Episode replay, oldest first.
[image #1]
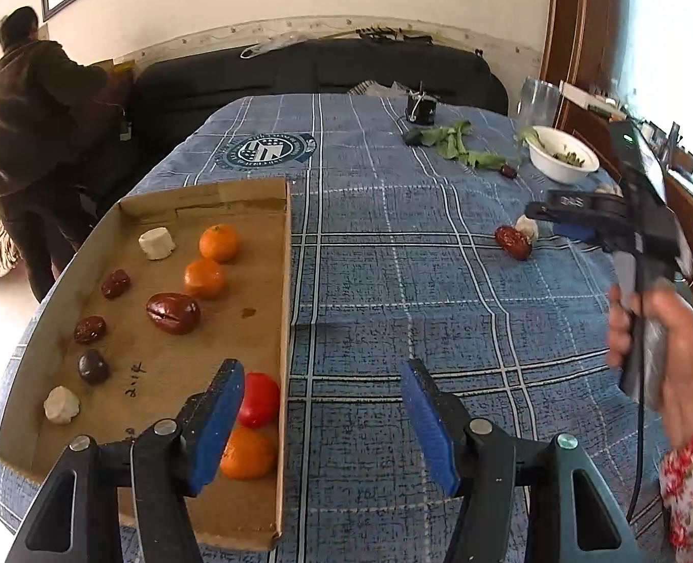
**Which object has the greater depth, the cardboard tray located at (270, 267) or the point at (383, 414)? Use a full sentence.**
Of the cardboard tray located at (270, 267) and the point at (383, 414), the one sitting further away is the cardboard tray located at (270, 267).

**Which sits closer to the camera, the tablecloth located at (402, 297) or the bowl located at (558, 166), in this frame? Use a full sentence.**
Of the tablecloth located at (402, 297) and the bowl located at (558, 166), the shallower in depth is the tablecloth.

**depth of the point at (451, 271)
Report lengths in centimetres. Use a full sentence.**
Seen from the camera, the point at (451, 271) lies at a depth of 27.4cm.

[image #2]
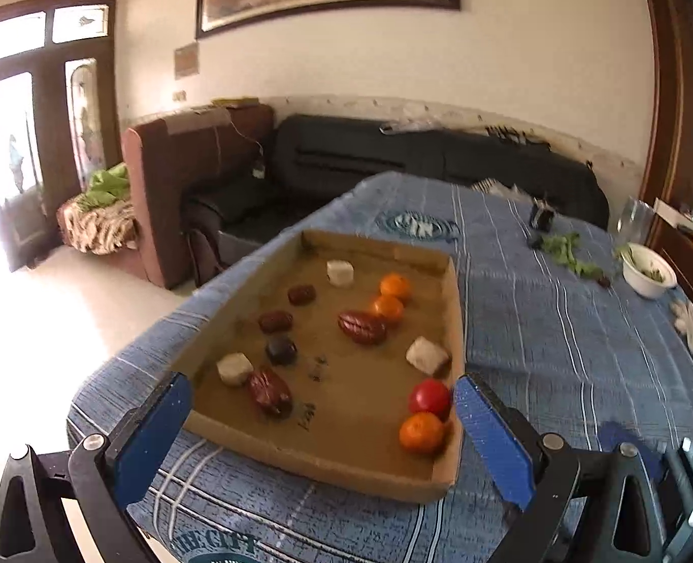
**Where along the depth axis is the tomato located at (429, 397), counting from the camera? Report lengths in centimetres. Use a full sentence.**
Looking through the camera, the tomato located at (429, 397) is about 21.2cm away.

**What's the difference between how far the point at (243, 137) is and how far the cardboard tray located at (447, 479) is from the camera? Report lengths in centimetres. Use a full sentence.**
The camera's distance to the point at (243, 137) is greater than its distance to the cardboard tray located at (447, 479) by 142.3cm.

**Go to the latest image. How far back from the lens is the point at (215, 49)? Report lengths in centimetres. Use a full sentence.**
In camera coordinates, the point at (215, 49) has a depth of 170.1cm.

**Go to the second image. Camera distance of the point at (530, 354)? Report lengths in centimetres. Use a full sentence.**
The distance from the camera to the point at (530, 354) is 29.2cm.

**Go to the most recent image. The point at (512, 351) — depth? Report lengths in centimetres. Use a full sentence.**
As far as I can tell, the point at (512, 351) is 29.6cm from the camera.

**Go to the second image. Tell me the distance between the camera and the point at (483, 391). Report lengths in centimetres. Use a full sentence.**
The camera's distance to the point at (483, 391) comes out to 9.2cm.

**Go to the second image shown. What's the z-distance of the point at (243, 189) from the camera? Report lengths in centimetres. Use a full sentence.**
The camera's distance to the point at (243, 189) comes out to 147.1cm.

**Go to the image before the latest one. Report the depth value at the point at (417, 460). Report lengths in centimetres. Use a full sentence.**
In camera coordinates, the point at (417, 460) has a depth of 16.3cm.

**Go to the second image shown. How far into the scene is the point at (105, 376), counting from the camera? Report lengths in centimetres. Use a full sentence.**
The estimated depth of the point at (105, 376) from the camera is 21.4cm.

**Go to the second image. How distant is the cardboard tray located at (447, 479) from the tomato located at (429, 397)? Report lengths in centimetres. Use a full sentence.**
The tomato located at (429, 397) and the cardboard tray located at (447, 479) are 6.8cm apart.

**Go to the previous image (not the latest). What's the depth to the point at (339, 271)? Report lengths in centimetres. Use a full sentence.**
The camera's distance to the point at (339, 271) comes out to 26.7cm.

